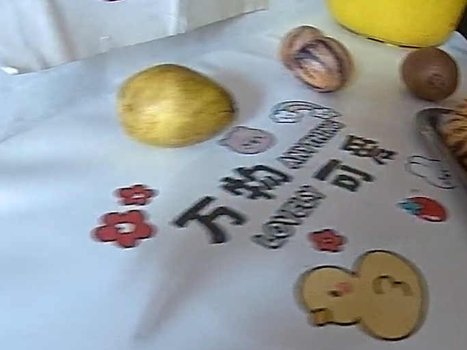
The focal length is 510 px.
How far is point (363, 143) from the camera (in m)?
0.351
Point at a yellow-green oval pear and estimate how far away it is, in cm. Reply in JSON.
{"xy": [175, 106], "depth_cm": 28.6}
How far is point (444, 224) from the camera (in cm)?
28.4
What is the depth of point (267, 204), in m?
0.281
